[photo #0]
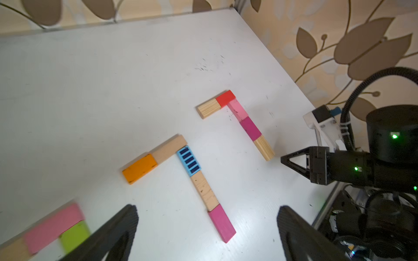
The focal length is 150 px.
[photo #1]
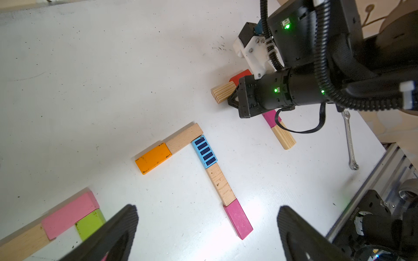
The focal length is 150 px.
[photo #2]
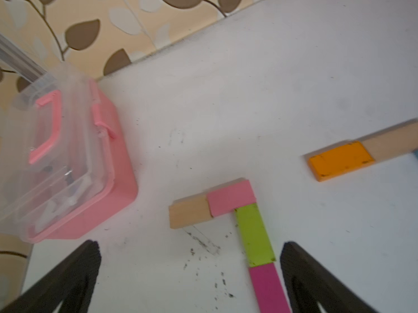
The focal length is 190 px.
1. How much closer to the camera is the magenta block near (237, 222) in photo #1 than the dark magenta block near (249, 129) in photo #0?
12.7 cm
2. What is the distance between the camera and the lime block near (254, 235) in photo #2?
approximately 21.6 cm
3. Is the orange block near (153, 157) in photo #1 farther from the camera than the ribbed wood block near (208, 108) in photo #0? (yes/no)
no
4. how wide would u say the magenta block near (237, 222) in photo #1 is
approximately 3.0 cm
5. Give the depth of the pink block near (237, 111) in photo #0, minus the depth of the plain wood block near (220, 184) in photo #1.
12.6 cm
